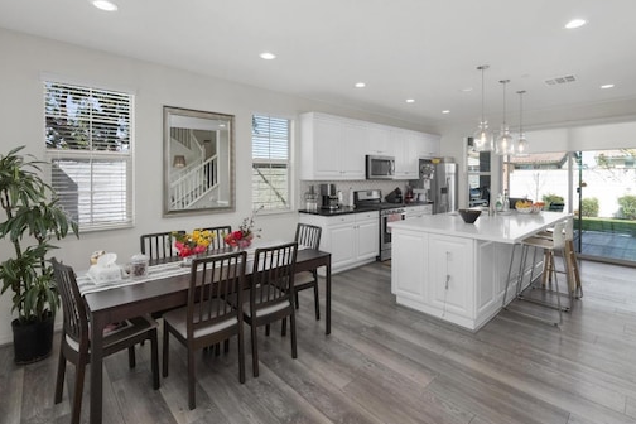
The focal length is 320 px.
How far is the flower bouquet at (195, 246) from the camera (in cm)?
252.0
